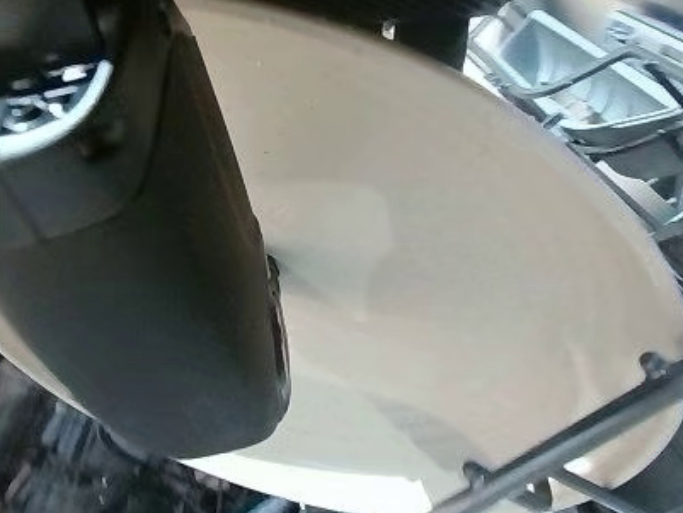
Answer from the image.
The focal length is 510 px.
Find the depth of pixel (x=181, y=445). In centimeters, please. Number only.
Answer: 8.8
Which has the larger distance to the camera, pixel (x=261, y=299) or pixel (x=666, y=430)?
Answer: pixel (x=666, y=430)
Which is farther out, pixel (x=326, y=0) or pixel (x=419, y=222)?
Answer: pixel (x=419, y=222)
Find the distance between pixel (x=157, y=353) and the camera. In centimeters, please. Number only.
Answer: 6.9
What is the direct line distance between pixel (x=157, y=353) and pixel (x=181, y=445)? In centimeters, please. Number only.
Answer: 2.7
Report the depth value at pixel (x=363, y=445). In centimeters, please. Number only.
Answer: 20.2
